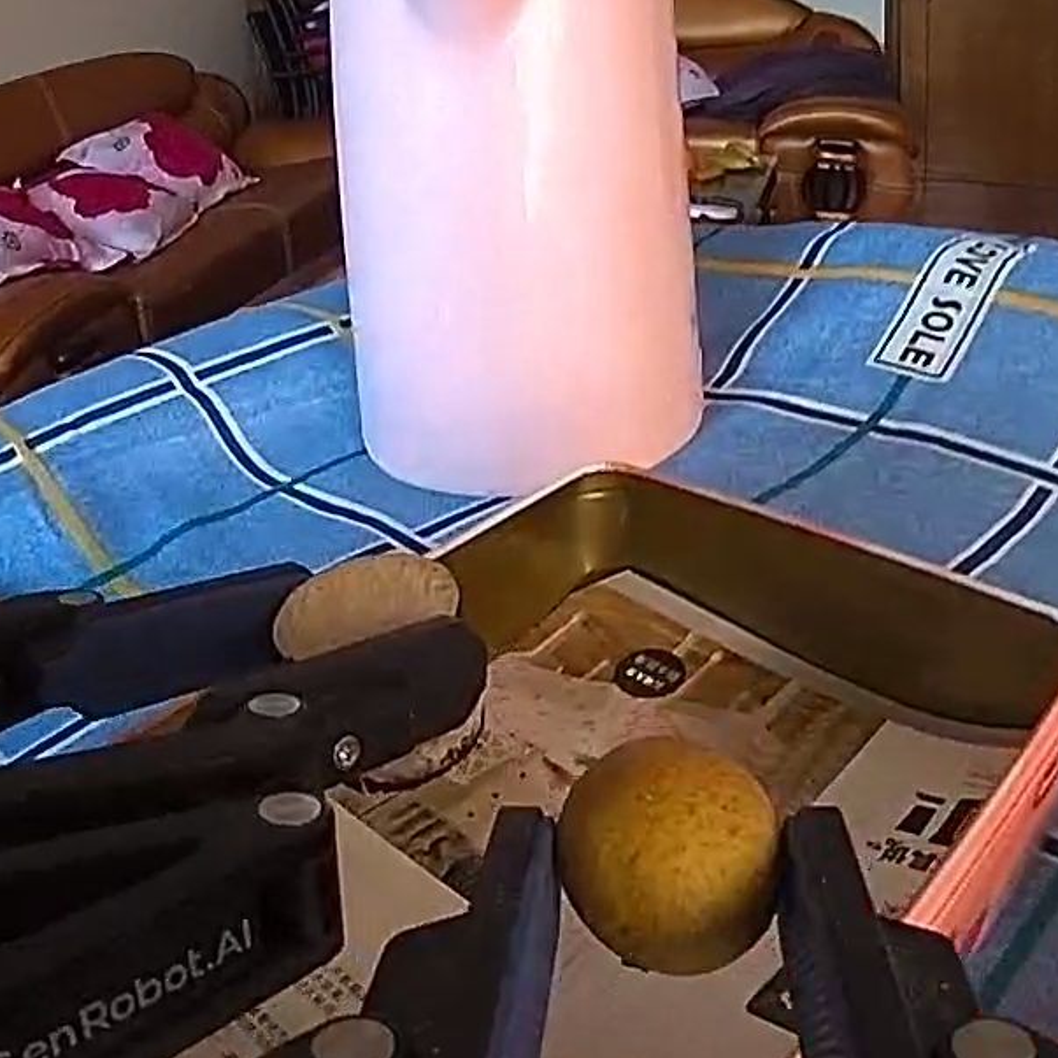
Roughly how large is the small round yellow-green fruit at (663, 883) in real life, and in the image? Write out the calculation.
Physical span: about 2.5 cm
Edge pixels: (658, 970), (672, 739)
Span in pixels = sqrt((672 - 658)^2 + (970 - 739)^2) = 231 px
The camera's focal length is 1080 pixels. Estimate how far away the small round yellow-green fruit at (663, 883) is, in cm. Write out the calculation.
Depth = focal length * physical span / span in pixels = 1080 * 2.5 / 231 = 11.7 cm
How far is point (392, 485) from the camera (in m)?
0.395
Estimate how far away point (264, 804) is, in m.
0.111
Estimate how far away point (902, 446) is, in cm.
39.4
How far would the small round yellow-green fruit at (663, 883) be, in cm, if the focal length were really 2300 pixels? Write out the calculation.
Depth = focal length * physical span / span in pixels = 2300 * 2.5 / 231 = 24.9 cm
